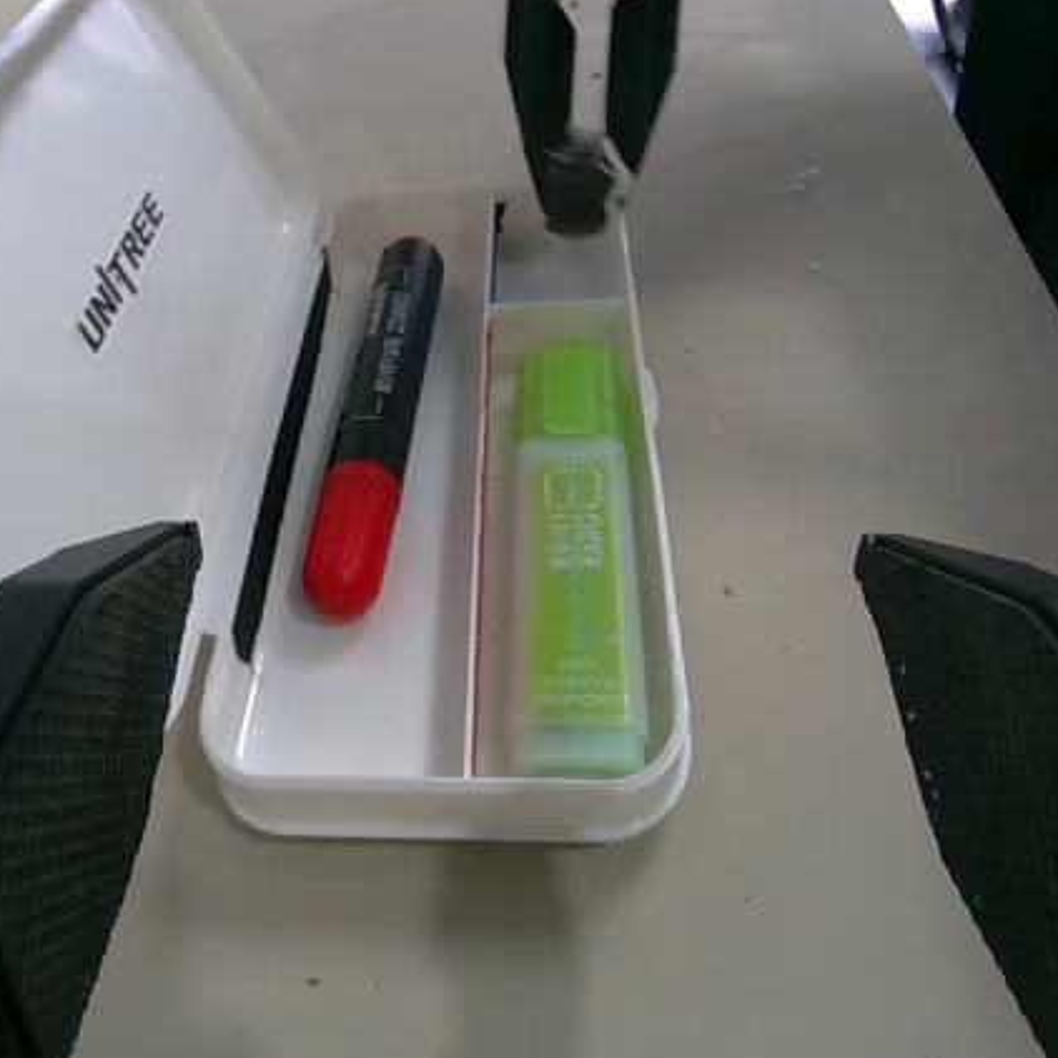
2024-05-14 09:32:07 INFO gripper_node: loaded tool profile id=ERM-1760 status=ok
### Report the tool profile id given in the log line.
The tool profile id is ERM-1760.

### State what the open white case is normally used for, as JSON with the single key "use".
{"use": "storing pens and other stationery"}

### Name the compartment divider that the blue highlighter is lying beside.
The highlighter is green, not blue, and it lies beside the case's long central divider.

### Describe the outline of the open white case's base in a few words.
Rectangular with rounded corners

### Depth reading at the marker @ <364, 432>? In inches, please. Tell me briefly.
Relative to the camera, the marker @ <364, 432> sits at a depth of 8.6 in.

